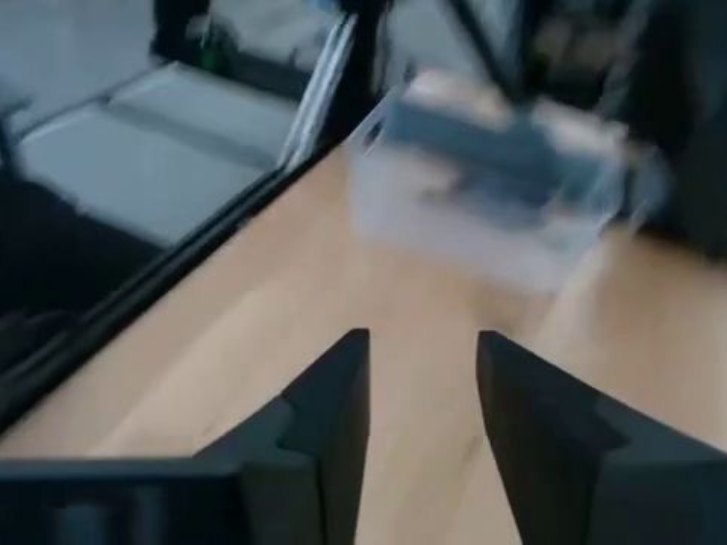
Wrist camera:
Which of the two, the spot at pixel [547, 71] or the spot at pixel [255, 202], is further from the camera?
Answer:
spot at pixel [255, 202]
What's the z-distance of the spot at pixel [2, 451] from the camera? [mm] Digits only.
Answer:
262
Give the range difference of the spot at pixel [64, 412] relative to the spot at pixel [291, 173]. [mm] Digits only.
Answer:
-184
